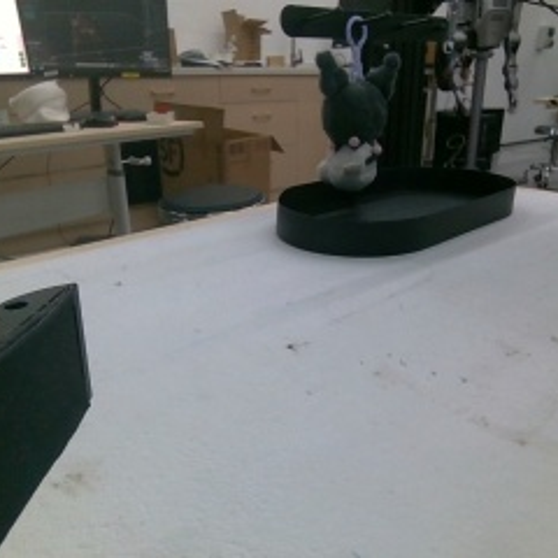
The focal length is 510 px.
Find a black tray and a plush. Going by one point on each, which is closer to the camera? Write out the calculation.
Black tray: pixel (384, 224), depth ≈ 39.7 cm
Plush: pixel (356, 94), depth ≈ 46.7 cm
Compare the depths: 39.7 < 46.7
Closer to the camera: black tray
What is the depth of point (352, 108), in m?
0.468
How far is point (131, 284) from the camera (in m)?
0.362
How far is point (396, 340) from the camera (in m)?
0.278
